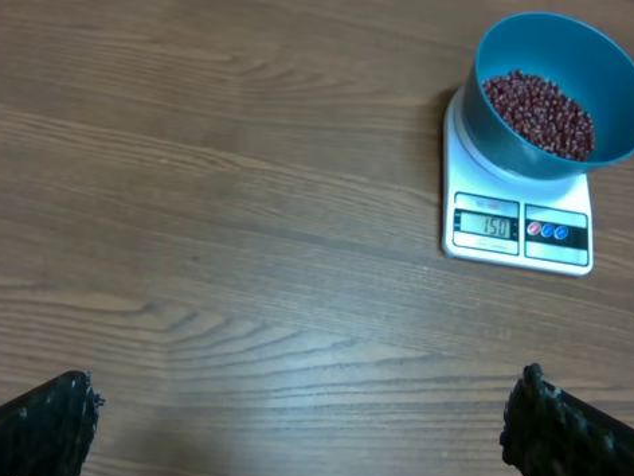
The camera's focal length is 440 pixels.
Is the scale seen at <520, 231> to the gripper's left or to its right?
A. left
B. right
B
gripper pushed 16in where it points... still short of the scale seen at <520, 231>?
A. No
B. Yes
A
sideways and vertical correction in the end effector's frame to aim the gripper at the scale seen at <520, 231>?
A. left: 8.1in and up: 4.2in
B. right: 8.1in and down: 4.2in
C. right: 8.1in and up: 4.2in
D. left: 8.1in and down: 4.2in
B
